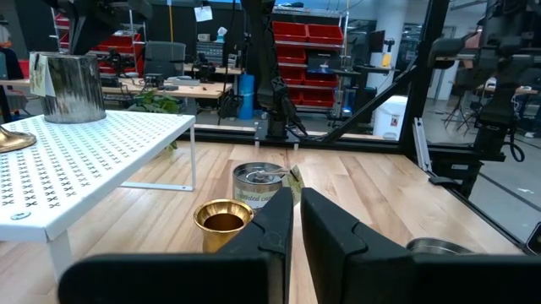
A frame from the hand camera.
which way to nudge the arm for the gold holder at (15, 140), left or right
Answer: Left
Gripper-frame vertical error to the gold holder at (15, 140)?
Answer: 2.7 cm down
